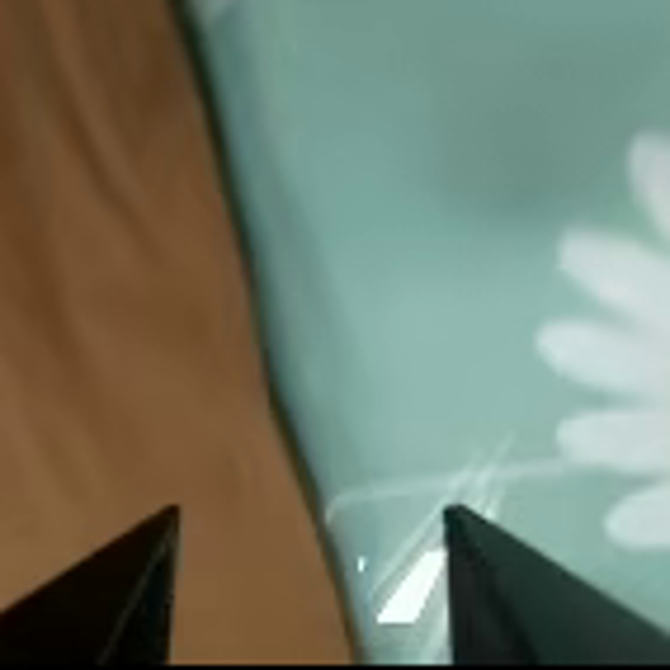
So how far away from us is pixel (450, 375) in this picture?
Judging by eye, pixel (450, 375) is 0.234 metres from the camera.
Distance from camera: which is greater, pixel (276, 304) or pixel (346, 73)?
Between pixel (276, 304) and pixel (346, 73), the more distant from the lens is pixel (276, 304).
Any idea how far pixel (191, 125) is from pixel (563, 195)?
In the real scene, pixel (191, 125) and pixel (563, 195) are separated by 0.083 metres, point to point.
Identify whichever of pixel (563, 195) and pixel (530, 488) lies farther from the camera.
Between pixel (563, 195) and pixel (530, 488), the object deeper in the scene is pixel (530, 488).
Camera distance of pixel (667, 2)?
Along the camera's viewing axis, pixel (667, 2) is 0.176 metres out.
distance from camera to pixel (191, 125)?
Judging by eye, pixel (191, 125) is 0.233 metres from the camera.
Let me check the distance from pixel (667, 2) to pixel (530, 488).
Pixel (667, 2) and pixel (530, 488) are 0.107 metres apart.
